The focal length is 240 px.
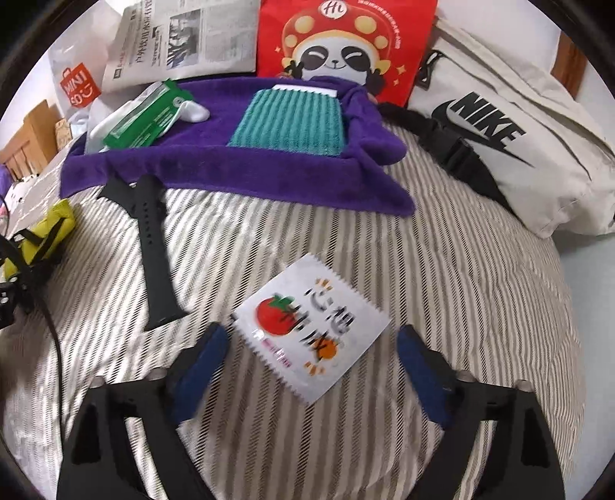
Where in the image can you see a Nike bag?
(511,131)

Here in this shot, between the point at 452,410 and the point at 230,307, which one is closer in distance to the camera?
the point at 452,410

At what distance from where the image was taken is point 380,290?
0.14m

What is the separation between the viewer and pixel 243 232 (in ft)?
0.50

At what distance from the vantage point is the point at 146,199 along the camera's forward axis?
0.15 meters

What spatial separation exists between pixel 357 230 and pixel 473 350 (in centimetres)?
11.6

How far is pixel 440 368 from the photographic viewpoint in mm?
72

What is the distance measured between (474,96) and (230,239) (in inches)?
12.04

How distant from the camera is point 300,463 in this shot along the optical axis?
0.271 feet

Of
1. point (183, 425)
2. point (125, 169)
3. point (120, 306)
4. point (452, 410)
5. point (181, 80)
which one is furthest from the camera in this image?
point (181, 80)

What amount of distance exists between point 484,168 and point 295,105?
21.9 cm

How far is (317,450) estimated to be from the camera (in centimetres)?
8.7

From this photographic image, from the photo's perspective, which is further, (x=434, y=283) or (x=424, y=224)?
(x=424, y=224)

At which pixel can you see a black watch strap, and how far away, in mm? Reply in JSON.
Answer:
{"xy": [152, 239], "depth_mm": 138}

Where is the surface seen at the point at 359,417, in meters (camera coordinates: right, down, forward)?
(0.024, 0.078, 0.098)

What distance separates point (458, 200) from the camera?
0.663 ft

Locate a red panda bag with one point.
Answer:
(342, 42)

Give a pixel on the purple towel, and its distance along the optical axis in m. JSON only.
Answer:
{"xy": [238, 169], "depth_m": 0.153}

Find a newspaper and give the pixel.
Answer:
(181, 39)

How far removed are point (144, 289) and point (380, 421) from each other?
0.517ft

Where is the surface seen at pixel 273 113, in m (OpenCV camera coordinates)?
(-0.032, -0.123, 0.167)

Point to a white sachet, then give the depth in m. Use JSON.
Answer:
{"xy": [311, 327], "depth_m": 0.123}

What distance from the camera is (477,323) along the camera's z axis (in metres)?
0.13
